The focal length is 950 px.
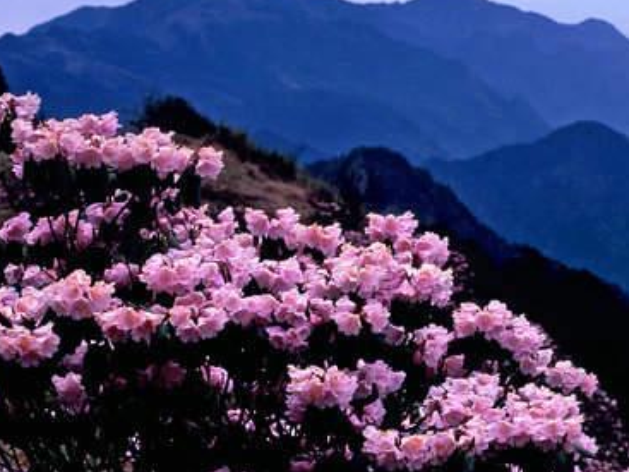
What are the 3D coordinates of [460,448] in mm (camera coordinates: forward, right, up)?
(2973, 463, -681)

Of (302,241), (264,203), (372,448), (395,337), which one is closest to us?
(372,448)

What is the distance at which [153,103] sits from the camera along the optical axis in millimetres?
28513

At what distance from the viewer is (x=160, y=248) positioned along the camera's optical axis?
14.2 ft

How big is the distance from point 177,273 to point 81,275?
331 millimetres

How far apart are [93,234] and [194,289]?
809mm

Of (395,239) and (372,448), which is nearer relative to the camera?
(372,448)

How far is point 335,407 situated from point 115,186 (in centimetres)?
161

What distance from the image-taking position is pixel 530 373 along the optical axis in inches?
151

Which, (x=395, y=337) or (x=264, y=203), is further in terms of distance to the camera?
(x=264, y=203)

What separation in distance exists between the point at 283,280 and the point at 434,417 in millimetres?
772

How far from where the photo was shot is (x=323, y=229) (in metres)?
4.28

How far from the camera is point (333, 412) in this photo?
3008 mm

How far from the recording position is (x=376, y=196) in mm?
33424

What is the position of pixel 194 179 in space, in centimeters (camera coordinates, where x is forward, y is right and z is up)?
(419, -50, 24)

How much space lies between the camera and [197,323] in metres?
3.11

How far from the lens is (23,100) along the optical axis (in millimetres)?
4539

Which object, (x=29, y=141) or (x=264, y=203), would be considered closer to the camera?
(x=29, y=141)

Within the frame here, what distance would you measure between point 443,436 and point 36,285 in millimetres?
1795

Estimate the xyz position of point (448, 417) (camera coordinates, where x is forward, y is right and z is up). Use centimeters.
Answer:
(315, 45, -61)

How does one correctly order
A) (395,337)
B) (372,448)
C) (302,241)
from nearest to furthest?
(372,448), (395,337), (302,241)

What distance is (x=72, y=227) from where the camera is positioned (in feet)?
13.8

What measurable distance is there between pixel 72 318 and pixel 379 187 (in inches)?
1168
